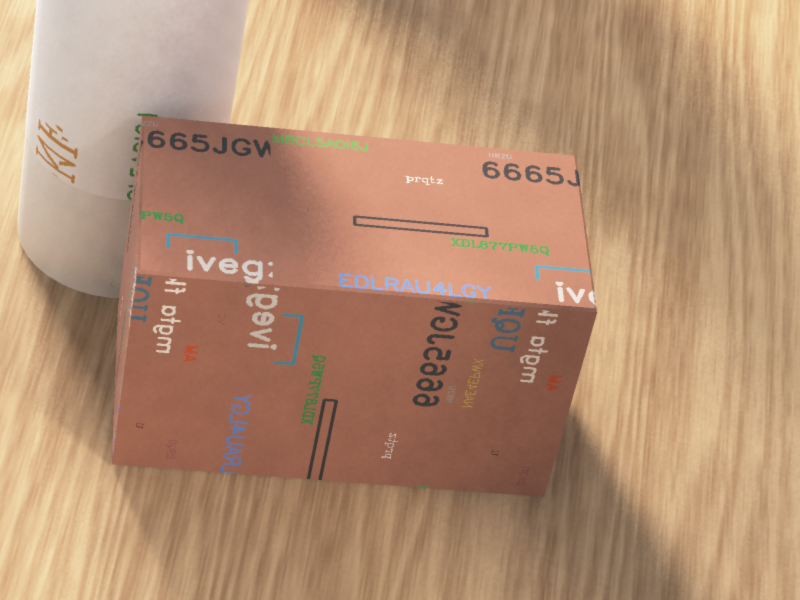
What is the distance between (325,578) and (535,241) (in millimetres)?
110

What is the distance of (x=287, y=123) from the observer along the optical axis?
92.5 cm

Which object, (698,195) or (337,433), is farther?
(698,195)

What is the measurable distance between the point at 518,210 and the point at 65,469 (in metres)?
0.147

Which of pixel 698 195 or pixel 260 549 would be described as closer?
pixel 260 549

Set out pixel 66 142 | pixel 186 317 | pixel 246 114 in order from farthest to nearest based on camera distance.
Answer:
pixel 246 114, pixel 66 142, pixel 186 317

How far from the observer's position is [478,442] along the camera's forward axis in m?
0.804

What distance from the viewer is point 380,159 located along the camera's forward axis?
2.627 feet

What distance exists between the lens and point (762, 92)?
977mm

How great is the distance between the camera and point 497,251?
78.1 cm

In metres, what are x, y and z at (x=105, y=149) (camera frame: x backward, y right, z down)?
(-0.814, -0.085, -0.043)

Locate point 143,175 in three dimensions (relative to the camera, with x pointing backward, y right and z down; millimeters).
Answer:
(-780, -71, -34)

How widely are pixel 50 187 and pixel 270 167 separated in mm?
79

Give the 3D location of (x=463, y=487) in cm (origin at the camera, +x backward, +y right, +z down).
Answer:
(-81.7, 1.8, 5.4)

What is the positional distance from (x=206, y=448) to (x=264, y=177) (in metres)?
0.079

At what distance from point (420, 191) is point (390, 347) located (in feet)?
0.156

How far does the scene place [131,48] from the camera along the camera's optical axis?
0.787 meters

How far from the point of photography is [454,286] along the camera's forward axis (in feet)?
2.518

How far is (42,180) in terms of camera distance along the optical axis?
0.835 meters

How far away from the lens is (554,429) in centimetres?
80.2

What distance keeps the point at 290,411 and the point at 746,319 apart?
0.569ft

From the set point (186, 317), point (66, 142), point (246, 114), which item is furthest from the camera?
point (246, 114)
